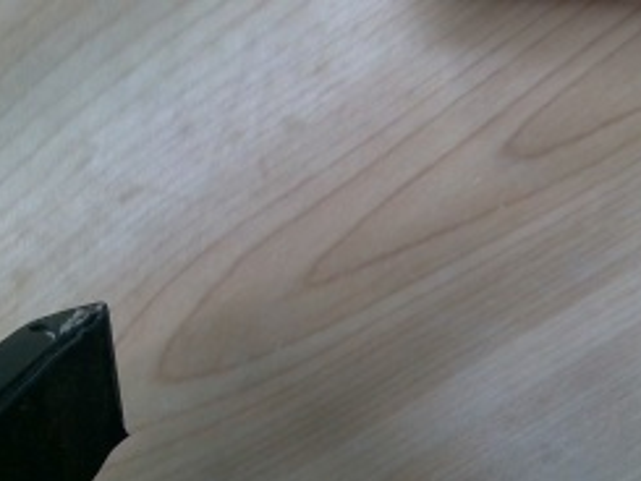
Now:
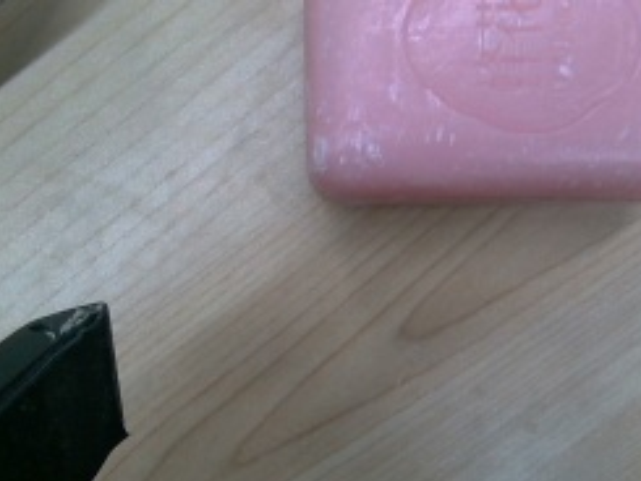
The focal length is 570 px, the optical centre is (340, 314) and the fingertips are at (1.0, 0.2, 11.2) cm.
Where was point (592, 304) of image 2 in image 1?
out of view
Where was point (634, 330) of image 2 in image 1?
out of view
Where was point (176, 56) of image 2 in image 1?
out of view
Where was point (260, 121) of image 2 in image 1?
out of view
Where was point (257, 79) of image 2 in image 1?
out of view
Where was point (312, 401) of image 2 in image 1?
[401, 218]
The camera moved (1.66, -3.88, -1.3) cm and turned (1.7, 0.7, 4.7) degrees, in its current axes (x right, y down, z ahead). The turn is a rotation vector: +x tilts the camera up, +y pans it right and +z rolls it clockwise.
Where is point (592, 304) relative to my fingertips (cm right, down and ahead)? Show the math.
Match in image 1: out of view, so can't triangulate
Depth ≈ 13.6 cm
Right of the camera = (x − centre x) × depth ÷ focal length = (592 − 340) × 13.6 ÷ 570 = 6.0 cm
Down from the camera = (y − centre y) × depth ÷ focal length = (304 − 314) × 13.6 ÷ 570 = -0.2 cm
Offset = (right, down, depth) − fingertips = (6.0, -0.2, 13.6) − (1.0, 0.2, 11.2) = (5.0, -0.4, 2.4) cm
Between the fingers? no
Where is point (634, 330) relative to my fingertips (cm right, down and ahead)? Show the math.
Match in image 1: out of view, so can't triangulate
Depth ≈ 13.7 cm
Right of the camera = (x − centre x) × depth ÷ focal length = (634 − 340) × 13.7 ÷ 570 = 7.1 cm
Down from the camera = (y − centre y) × depth ÷ focal length = (330 − 314) × 13.7 ÷ 570 = 0.4 cm
Offset = (right, down, depth) − fingertips = (7.1, 0.4, 13.7) − (1.0, 0.2, 11.2) = (6.1, 0.2, 2.5) cm
Between the fingers? no
